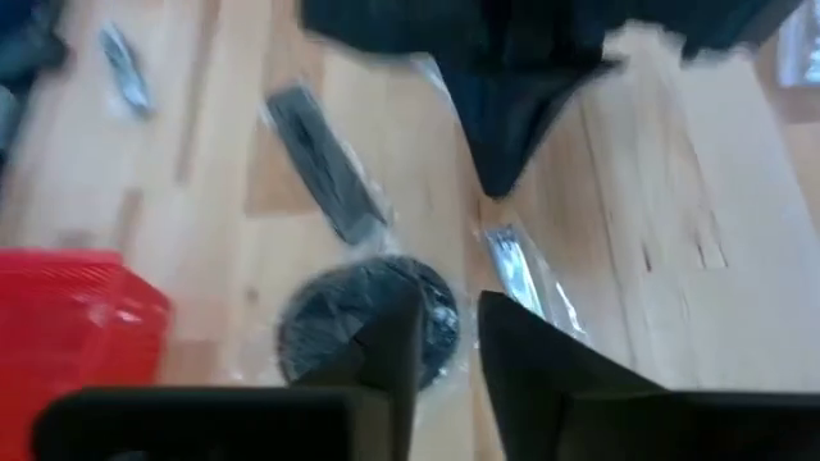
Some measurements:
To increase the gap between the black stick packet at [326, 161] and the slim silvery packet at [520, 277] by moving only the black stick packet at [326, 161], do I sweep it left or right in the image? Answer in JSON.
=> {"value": "left"}
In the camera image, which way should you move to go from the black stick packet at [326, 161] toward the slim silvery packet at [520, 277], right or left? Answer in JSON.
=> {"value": "right"}
